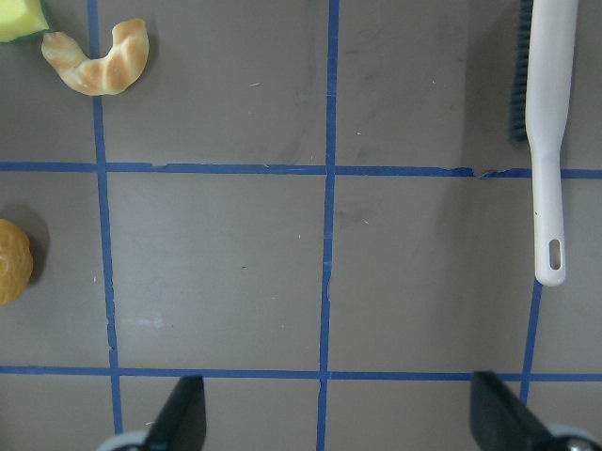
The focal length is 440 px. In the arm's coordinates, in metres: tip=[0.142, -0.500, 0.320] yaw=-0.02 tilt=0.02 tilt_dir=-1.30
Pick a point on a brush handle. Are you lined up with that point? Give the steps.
Brush handle: pixel (555, 16)
Going straight down, the gripper lands at: (314, 243)
Offset right in the picture ≈ 0.220 m
Offset up in the picture ≈ 0.210 m
Picture right, in the arm's axes = (cos(yaw), sin(yaw)) = (cos(-0.02), sin(-0.02)) = (1.000, -0.020)
Picture up, in the arm's axes = (-sin(yaw), cos(yaw)) = (0.020, 1.000)
Move = offset right × picture right + offset up × picture up = 0.220 × (1.000, -0.020) + 0.210 × (0.020, 1.000) = (0.224, 0.206) m
New position = tip + move = (0.142, -0.500) + (0.224, 0.206) = (0.366, -0.294) m
Length of the move = √(0.224² + 0.206²) = 0.304 m
Lined up (within 0.02 m)? 0.304 ≥ 0.02, so no
